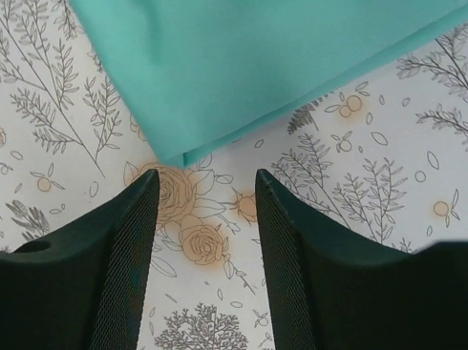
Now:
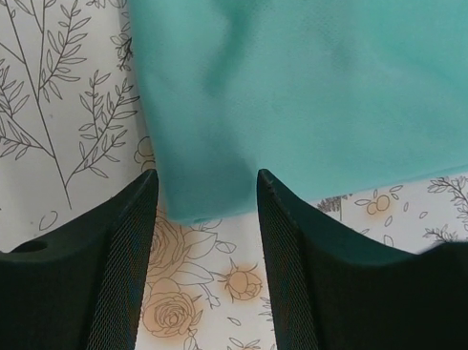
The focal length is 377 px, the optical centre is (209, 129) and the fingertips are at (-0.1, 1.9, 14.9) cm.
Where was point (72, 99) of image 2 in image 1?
[79, 103]
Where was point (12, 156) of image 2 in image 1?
[59, 151]
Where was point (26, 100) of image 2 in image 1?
[54, 113]
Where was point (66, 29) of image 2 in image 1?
[60, 59]
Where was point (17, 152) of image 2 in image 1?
[61, 147]
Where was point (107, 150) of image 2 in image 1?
[112, 129]
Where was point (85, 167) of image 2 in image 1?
[103, 145]
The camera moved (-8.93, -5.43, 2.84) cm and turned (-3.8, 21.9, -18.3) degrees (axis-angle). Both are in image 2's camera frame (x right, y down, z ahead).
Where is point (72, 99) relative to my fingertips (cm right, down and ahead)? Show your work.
Match in image 1: (79, 103)
Lens distortion: small
With the camera's turn undone = (79, 103) rotated by (3.8, -21.9, 18.3) degrees = (-93, -8)
Shift in x = -93 - 72 = -165 px
Pixels from centre = -93 - 209 = -302 px
Depth = (focal length * move right - pixels from centre * move ahead) / shift = (377 * (-8.93) - (-302) * 2.84) / (-165) = (-3366.61 - (-857.68)) / (-165) = -2508.93 / (-165) = 15.2 cm
Right of the camera = (x - centre x) * depth / focal length = (72 - 209) * 15.2 / 377 = -5.5 cm
Down from the camera = (y - centre y) * depth / focal length = (99 - 129) * 15.2 / 377 = -1.2 cm
Offset = (right, down, depth) - fingertips = (-5.5, -1.2, 15.2) - (-0.1, 1.9, 14.9) = (-5.4, -3.1, 0.3) cm
Would closing now pinch that exact spot? no
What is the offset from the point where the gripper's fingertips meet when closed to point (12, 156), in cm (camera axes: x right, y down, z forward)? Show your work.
Match in image 1: (59, 151)
Lens distortion: small
With the camera's turn undone = (59, 151) rotated by (3.8, -21.9, 18.3) degrees = (-142, 39)
Shift in x = -142 - 12 = -154 px
Pixels from centre = -142 - 209 = -351 px
Depth = (focal length * move right - pixels from centre * move ahead) / shift = (377 * (-8.93) - (-351) * 2.84) / (-154) = (-3366.61 - (-996.84)) / (-154) = -2369.77 / (-154) = 15.4 cm
Right of the camera = (x - centre x) * depth / focal length = (12 - 209) * 15.4 / 377 = -8.0 cm
Down from the camera = (y - centre y) * depth / focal length = (156 - 129) * 15.4 / 377 = 1.1 cm
Offset = (right, down, depth) - fingertips = (-8.0, 1.1, 15.4) - (-0.1, 1.9, 14.9) = (-7.9, -0.8, 0.5) cm
Would closing now pinch that exact spot? no
